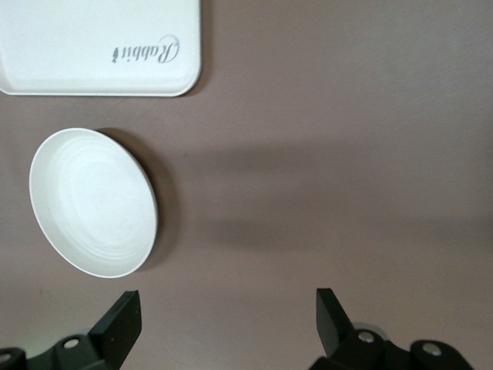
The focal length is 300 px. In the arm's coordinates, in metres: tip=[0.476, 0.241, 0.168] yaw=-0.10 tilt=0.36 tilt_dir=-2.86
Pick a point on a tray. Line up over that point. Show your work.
Tray: at (101, 46)
Going straight down, the gripper lands at: (288, 204)
Offset right in the picture ≈ -0.220 m
Offset up in the picture ≈ 0.172 m
Picture right, in the arm's axes = (cos(yaw), sin(yaw)) = (cos(-0.10), sin(-0.10)) = (0.995, -0.100)
Picture up, in the arm's axes = (-sin(yaw), cos(yaw)) = (0.100, 0.995)
Move = offset right × picture right + offset up × picture up = -0.220 × (0.995, -0.100) + 0.172 × (0.100, 0.995) = (-0.202, 0.193) m
Goal = tip + move = (0.476, 0.241) + (-0.202, 0.193) = (0.274, 0.434) m
Length of the move = √((-0.202)² + 0.193²) = 0.279 m
Lined up before the move (within 0.02 m)? 0.279 ≥ 0.02, so no
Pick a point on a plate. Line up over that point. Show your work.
Plate: at (92, 203)
Going straight down, the gripper lands at: (288, 204)
Offset right in the picture ≈ -0.263 m
Offset up in the picture ≈ -0.020 m
Picture right, in the arm's axes = (cos(yaw), sin(yaw)) = (cos(-0.10), sin(-0.10)) = (0.995, -0.100)
Picture up, in the arm's axes = (-sin(yaw), cos(yaw)) = (0.100, 0.995)
Move = offset right × picture right + offset up × picture up = -0.263 × (0.995, -0.100) + (-0.020) × (0.100, 0.995) = (-0.264, 0.006) m
Goal = tip + move = (0.476, 0.241) + (-0.264, 0.006) = (0.212, 0.247) m
Length of the move = √((-0.264)² + 0.006²) = 0.264 m
Lined up before the move (within 0.02 m)? 0.264 ≥ 0.02, so no
